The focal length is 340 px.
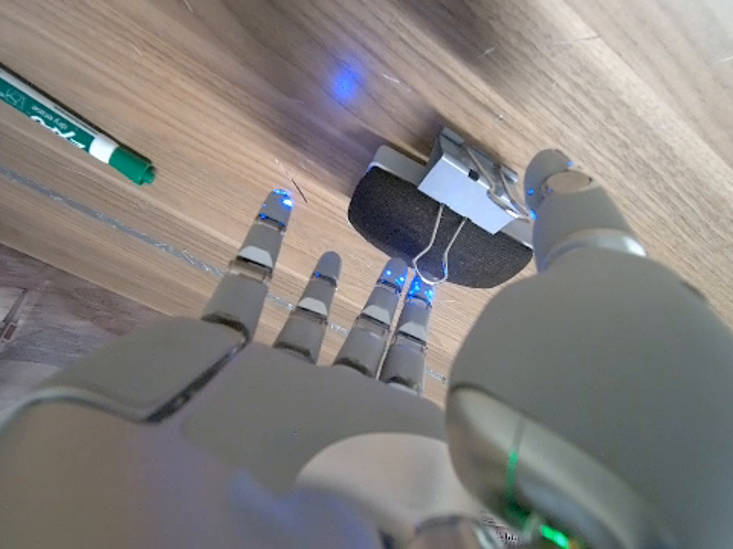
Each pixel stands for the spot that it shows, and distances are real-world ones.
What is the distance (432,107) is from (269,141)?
10.6 centimetres

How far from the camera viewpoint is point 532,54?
142 mm

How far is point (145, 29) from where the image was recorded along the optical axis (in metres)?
0.19

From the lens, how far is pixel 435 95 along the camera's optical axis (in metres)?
0.17

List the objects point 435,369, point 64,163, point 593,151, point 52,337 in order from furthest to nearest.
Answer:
point 52,337
point 435,369
point 64,163
point 593,151

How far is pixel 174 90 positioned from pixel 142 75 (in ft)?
0.06

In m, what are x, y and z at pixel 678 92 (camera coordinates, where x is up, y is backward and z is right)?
(0.069, -0.137, 0.128)

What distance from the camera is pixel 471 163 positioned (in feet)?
0.55

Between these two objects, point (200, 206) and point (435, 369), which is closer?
point (200, 206)

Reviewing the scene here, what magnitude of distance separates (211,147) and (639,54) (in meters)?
0.24

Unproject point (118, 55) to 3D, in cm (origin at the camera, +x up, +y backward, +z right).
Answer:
(11.7, -20.5, -14.3)

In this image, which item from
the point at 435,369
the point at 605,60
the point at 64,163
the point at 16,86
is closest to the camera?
the point at 605,60

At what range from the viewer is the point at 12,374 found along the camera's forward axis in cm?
45.5

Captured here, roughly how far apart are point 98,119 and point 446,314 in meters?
0.31

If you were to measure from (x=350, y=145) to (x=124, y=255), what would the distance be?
0.37m

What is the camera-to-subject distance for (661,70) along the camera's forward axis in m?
0.13

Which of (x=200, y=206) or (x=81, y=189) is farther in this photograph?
(x=81, y=189)

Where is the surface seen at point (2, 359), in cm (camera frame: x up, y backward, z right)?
(-10.5, -46.2, -48.2)

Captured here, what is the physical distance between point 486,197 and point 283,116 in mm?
125

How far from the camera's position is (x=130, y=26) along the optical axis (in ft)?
0.62

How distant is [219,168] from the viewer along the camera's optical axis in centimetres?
25.6

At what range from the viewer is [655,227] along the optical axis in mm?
187

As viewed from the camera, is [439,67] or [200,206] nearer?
[439,67]
